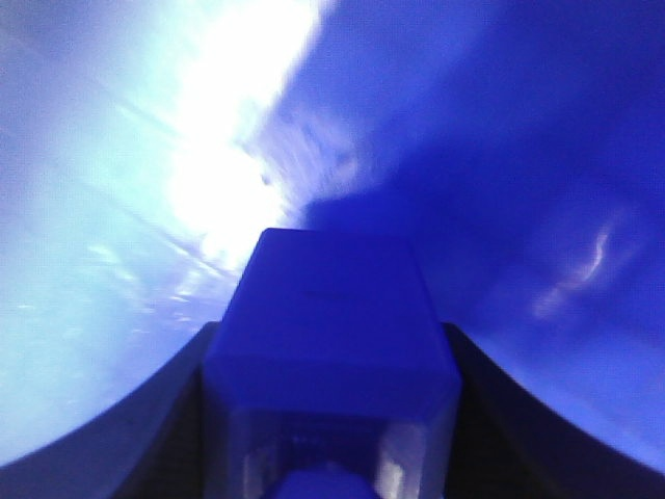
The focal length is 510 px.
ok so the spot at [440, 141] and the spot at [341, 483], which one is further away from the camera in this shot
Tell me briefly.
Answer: The more distant is the spot at [440, 141].
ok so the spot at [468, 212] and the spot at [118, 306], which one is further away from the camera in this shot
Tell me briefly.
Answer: The more distant is the spot at [118, 306].
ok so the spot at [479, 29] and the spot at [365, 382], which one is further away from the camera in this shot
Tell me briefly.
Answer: The more distant is the spot at [479, 29].
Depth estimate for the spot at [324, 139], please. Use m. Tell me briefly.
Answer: Somewhere near 0.166 metres.
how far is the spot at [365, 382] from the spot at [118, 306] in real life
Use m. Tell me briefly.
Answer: Around 0.133 metres.
